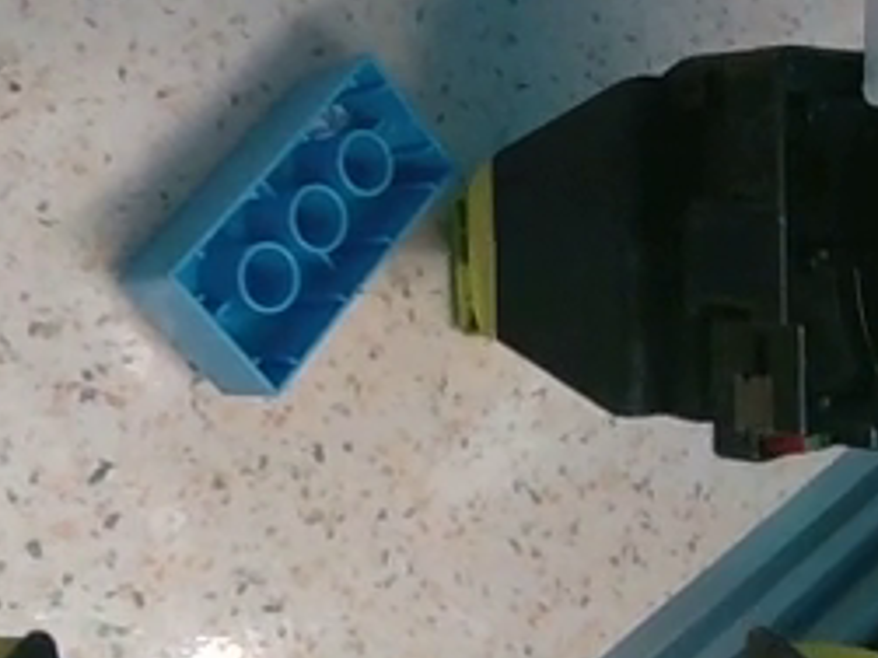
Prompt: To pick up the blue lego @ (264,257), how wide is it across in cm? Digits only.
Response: 3.5

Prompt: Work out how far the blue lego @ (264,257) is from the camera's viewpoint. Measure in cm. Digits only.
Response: 25.6

